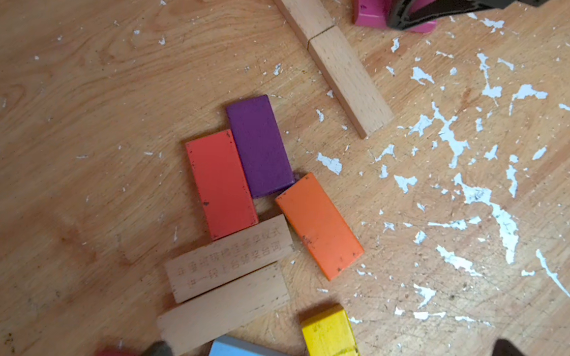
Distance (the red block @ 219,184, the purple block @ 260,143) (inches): 1.4
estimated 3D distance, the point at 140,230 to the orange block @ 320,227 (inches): 4.5
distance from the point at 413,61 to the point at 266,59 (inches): 4.5
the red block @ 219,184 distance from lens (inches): 8.8
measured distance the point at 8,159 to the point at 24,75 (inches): 2.1
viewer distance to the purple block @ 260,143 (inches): 9.0
